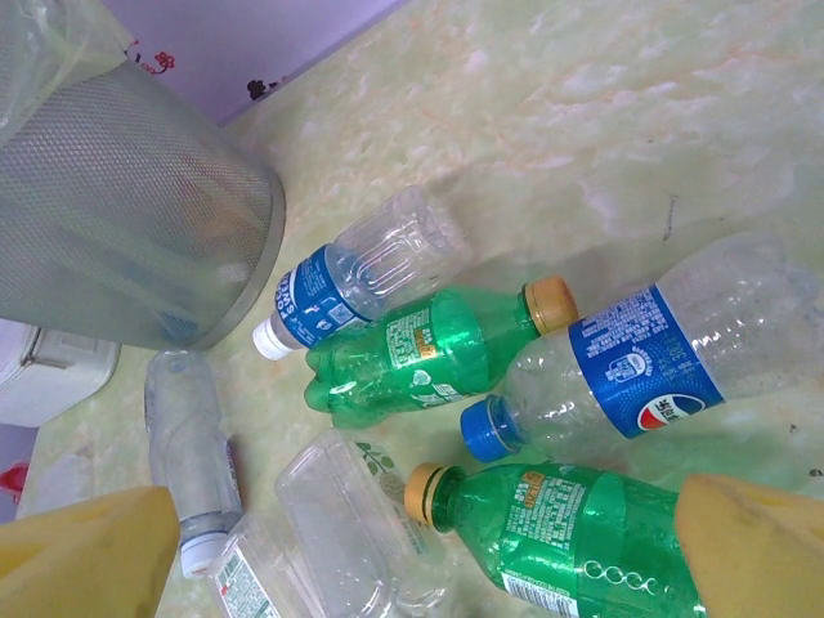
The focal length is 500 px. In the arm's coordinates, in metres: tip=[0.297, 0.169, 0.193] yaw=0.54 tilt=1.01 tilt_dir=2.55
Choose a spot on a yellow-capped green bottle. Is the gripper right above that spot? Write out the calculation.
Yellow-capped green bottle: pixel (580, 534)
Where the gripper would land: (614, 520)
Error right in the picture: about -0.012 m
Error up in the picture: about -0.004 m
Picture right, in the arm's axes = (cos(yaw), sin(yaw)) = (cos(0.54), sin(0.54)) = (0.858, 0.514)
Picture up, in the arm's axes = (-sin(yaw), cos(yaw)) = (-0.514, 0.858)
Move = error right * picture right + error up * picture up = -0.012 * (0.858, 0.514) + (-0.004) * (-0.514, 0.858) = (-0.008, -0.010) m
Target = tip + move = (0.297, 0.169) + (-0.008, -0.010) = (0.289, 0.159) m
Distance to move = sqrt((-0.008)^2 + (-0.010)^2) = 0.013 m
Lined up (within 0.02 m)? 0.013 < 0.02, so yes
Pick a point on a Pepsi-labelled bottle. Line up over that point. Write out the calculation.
Pepsi-labelled bottle: pixel (644, 361)
Where the gripper would land: (614, 520)
Error right in the picture: about 0.023 m
Error up in the picture: about 0.057 m
Picture right, in the arm's axes = (cos(yaw), sin(yaw)) = (cos(0.54), sin(0.54)) = (0.858, 0.514)
Picture up, in the arm's axes = (-sin(yaw), cos(yaw)) = (-0.514, 0.858)
Move = error right * picture right + error up * picture up = 0.023 * (0.858, 0.514) + 0.057 * (-0.514, 0.858) = (-0.010, 0.061) m
Target = tip + move = (0.297, 0.169) + (-0.010, 0.061) = (0.287, 0.230) m
Distance to move = sqrt((-0.010)^2 + 0.061^2) = 0.062 m
Lined up already (within 0.02 m)? 0.062 >= 0.02, so no
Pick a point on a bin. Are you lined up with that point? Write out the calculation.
Bin: pixel (129, 219)
Where the gripper would land: (614, 520)
Error right in the picture: about -0.270 m
Error up in the picture: about 0.203 m
Picture right, in the arm's axes = (cos(yaw), sin(yaw)) = (cos(0.54), sin(0.54)) = (0.858, 0.514)
Picture up, in the arm's axes = (-sin(yaw), cos(yaw)) = (-0.514, 0.858)
Move = error right * picture right + error up * picture up = -0.270 * (0.858, 0.514) + 0.203 * (-0.514, 0.858) = (-0.336, 0.035) m
Target = tip + move = (0.297, 0.169) + (-0.336, 0.035) = (-0.039, 0.204) m
Distance to move = sqrt((-0.336)^2 + 0.035^2) = 0.338 m
Lined up (within 0.02 m)? 0.338 >= 0.02, so no
